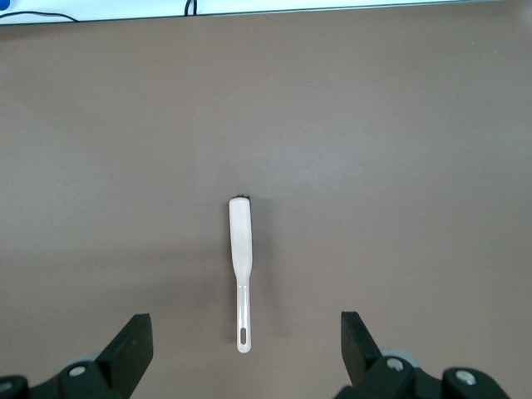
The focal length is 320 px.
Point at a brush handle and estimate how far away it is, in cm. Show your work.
Pixel: (243, 290)
Edges: (243, 284), (243, 352)
Apparent span = 352 - 284 = 68 px
Physical span ~ 11.8 cm
Distance from the camera = focal length * physical span / apparent span = 320 * 11.8 / 68 = 55.5 cm
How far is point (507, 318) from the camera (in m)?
0.646
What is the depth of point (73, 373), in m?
0.102
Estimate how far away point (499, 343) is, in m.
0.647
